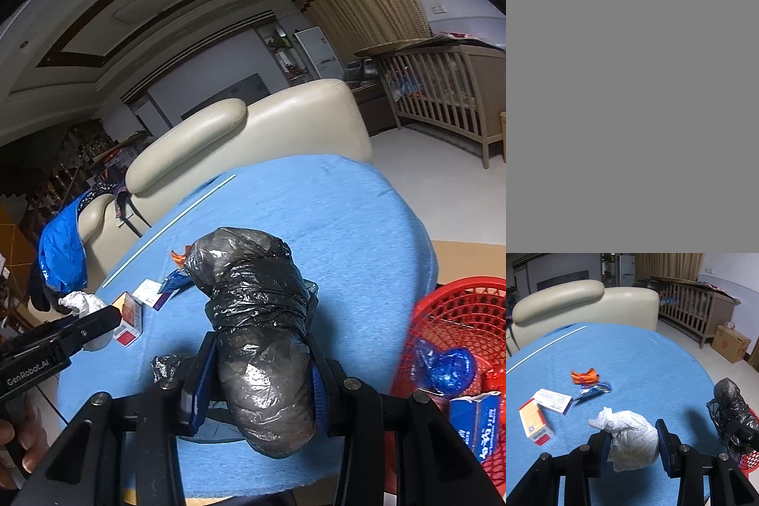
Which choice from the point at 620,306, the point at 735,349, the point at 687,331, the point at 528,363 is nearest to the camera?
the point at 528,363

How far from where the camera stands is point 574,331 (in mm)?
587

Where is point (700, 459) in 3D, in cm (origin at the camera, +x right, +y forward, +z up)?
(3.9, 6.0, -4.5)

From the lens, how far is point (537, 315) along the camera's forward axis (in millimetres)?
510

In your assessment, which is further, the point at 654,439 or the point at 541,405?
the point at 541,405

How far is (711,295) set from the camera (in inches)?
48.17

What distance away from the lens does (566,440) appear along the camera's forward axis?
8.56 inches

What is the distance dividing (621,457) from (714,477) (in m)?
0.07

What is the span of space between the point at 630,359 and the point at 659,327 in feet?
6.68

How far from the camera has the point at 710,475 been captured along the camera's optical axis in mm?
58

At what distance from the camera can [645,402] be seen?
28.8 centimetres

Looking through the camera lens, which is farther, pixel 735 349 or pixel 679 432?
pixel 735 349

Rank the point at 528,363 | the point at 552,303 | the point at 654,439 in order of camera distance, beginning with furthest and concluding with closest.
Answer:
the point at 552,303 → the point at 528,363 → the point at 654,439

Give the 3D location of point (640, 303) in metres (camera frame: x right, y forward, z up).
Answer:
(0.049, 0.714, 0.449)

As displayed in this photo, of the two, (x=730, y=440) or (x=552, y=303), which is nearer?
(x=730, y=440)

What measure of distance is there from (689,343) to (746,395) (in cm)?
109.9

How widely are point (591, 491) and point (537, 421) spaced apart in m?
0.15

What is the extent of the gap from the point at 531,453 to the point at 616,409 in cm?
20.9

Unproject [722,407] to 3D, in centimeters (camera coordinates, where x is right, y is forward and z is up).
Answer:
(12.3, 15.3, -3.7)

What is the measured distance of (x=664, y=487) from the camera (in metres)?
0.16

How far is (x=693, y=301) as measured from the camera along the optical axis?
154.1cm

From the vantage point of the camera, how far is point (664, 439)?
86 millimetres

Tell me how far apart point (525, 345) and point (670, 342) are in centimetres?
75.4
